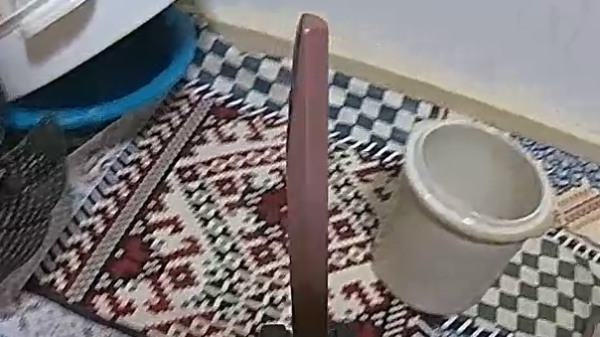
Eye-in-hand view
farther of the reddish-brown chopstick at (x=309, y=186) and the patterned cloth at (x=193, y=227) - the patterned cloth
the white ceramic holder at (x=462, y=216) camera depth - 314 mm
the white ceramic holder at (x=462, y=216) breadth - 80 mm
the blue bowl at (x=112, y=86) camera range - 392 mm
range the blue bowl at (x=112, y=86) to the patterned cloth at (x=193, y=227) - 110 mm
